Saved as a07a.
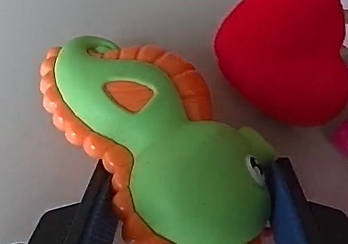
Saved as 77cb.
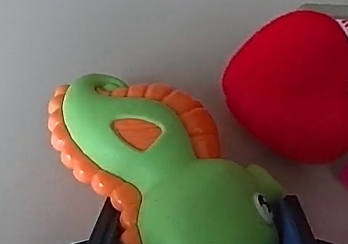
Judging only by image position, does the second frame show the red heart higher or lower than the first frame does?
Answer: Lower.
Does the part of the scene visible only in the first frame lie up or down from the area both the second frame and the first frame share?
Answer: Down.
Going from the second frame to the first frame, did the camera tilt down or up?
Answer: Down.
